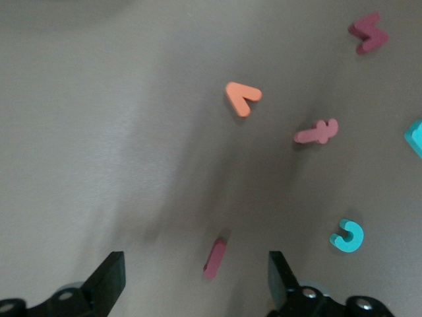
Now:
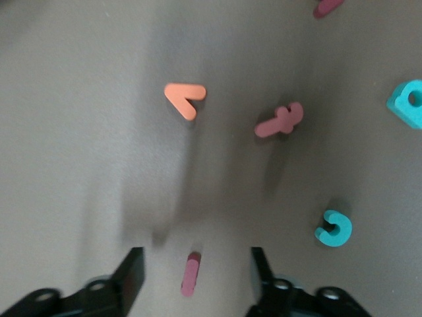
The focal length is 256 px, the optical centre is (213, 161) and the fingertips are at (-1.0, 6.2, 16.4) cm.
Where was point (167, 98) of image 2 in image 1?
[226, 94]
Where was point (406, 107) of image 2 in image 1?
[420, 140]
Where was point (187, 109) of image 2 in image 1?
[243, 106]
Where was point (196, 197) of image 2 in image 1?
[232, 186]
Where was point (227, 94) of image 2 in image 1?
[277, 100]
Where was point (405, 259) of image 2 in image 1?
[405, 272]
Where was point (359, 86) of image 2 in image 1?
[384, 116]
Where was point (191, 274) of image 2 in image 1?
[217, 256]
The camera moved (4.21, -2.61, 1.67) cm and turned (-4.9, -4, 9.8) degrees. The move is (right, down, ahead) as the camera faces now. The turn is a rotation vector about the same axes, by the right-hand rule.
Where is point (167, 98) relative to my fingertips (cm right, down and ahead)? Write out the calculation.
Match in image 1: (226, 94)
Lens distortion: small
With the camera's turn undone = (226, 94) rotated by (4.9, 4, -9.8) degrees = (231, 67)
Disparity in x = 231 - 167 = 64 px
Pixels from centre = 231 - 213 = 18 px
Depth = (focal length × move right - pixels from centre × move ahead) / disparity = (256 × 4.21 - 18 × 1.67) / 64 = (1077.76 - 30.06) / 64 = 1047.7 / 64 = 16.4 cm
Right of the camera = (x - centre x) × depth / focal length = (167 - 213) × 16.4 / 256 = -2.9 cm
Down from the camera = (y - centre y) × depth / focal length = (98 - 161) × 16.4 / 256 = -4.0 cm
From the fingertips = (right, down, depth) - fingertips = (-2.9, -4.0, 16.4) - (-1.0, 6.2, 16.4) = (-1.9, -10.2, 0.0) cm
Between the fingers? no
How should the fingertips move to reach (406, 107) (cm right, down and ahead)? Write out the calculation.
Match in image 1: (420, 140)
Lens distortion: small
With the camera's turn undone = (420, 140) rotated by (4.9, 4, -9.8) degrees = (446, 76)
Disparity in x = 446 - 406 = 40 px
Pixels from centre = 446 - 213 = 233 px
Depth = (focal length × move right - pixels from centre × move ahead) / disparity = (256 × 4.21 - 233 × 1.67) / 40 = (1077.76 - 389.11) / 40 = 688.65 / 40 = 17.2 cm
Right of the camera ≈ 13.1 cm
Down from the camera ≈ -3.6 cm
From the fingertips = (right, down, depth) - fingertips = (13.1, -3.6, 17.2) - (-1.0, 6.2, 16.4) = (14.1, -9.8, 0.8) cm
Between the fingers? no
